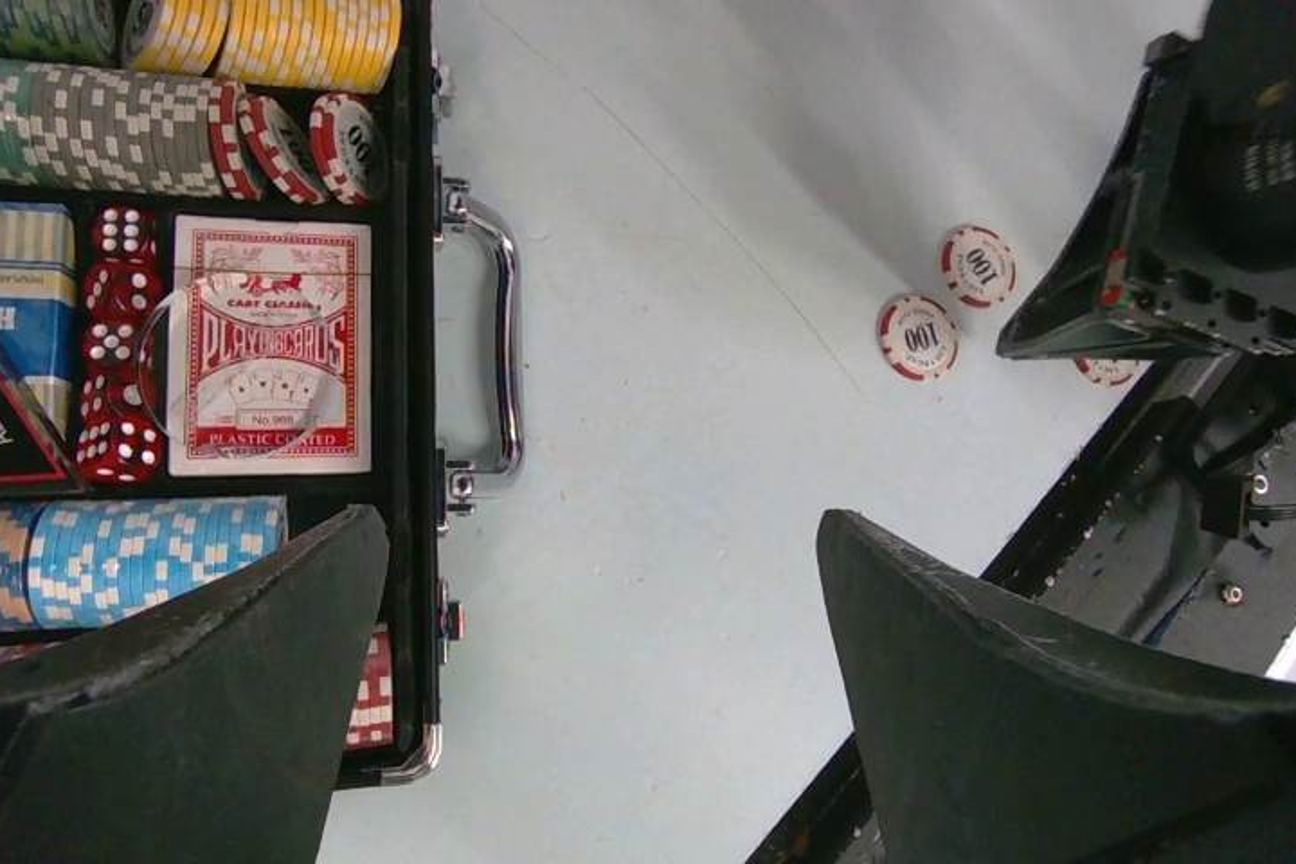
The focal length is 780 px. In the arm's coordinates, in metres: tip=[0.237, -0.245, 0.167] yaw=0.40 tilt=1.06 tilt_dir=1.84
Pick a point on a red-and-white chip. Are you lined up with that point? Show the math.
Red-and-white chip: pixel (917, 332)
Going straight down, the gripper lands at: (503, 543)
Error right in the image: about 0.190 m
Error up in the image: about 0.098 m
Image right, in the arm's axes = (cos(yaw), sin(yaw)) = (cos(0.40), sin(0.40)) = (0.921, 0.389)
Image up, in the arm's axes = (-sin(yaw), cos(yaw)) = (-0.389, 0.921)
Move = error right * image right + error up * image up = 0.190 * (0.921, 0.389) + 0.098 * (-0.389, 0.921) = (0.137, 0.164) m
New position = tip + move = (0.237, -0.245) + (0.137, 0.164) = (0.374, -0.081) m
Length of the move = sqrt(0.137^2 + 0.164^2) = 0.214 m
Lined up (within 0.02 m)? 0.214 >= 0.02, so no
